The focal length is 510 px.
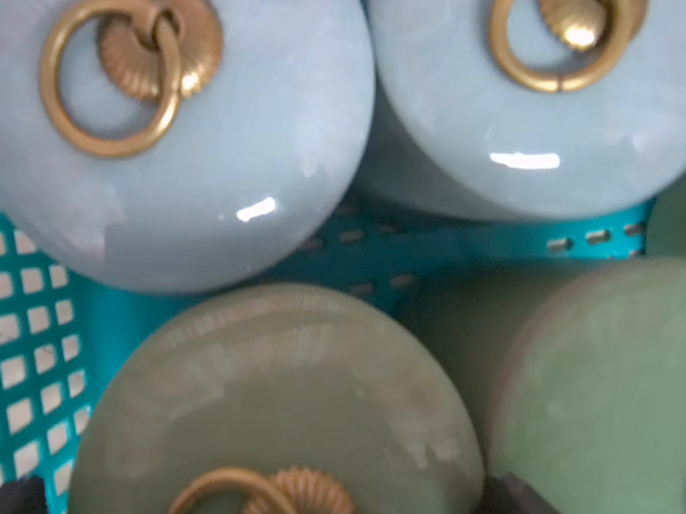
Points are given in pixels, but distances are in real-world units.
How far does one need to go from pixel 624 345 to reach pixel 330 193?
6.4 cm

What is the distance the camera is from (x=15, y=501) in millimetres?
82

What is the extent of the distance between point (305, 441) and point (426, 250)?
117mm

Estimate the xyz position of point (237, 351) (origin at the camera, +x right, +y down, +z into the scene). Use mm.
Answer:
(-19, 15, 88)

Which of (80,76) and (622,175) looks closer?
(80,76)

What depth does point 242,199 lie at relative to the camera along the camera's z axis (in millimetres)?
91

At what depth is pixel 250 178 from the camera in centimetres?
9.0

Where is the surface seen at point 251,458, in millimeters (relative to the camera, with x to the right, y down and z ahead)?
(-16, 31, 86)

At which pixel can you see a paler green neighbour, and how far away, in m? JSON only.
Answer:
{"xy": [681, 462], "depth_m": 0.111}

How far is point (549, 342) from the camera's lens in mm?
111

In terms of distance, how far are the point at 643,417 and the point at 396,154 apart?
68 millimetres

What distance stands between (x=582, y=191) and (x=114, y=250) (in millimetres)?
92

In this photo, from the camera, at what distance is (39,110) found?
8.0 centimetres

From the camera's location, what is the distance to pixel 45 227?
86 millimetres

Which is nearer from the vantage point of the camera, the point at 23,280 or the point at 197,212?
the point at 197,212

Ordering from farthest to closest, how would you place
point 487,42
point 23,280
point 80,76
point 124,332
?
1. point 124,332
2. point 23,280
3. point 487,42
4. point 80,76

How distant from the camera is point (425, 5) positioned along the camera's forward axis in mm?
101

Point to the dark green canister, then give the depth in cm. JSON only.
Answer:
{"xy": [270, 478], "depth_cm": 8.4}

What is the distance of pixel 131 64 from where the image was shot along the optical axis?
0.08 m
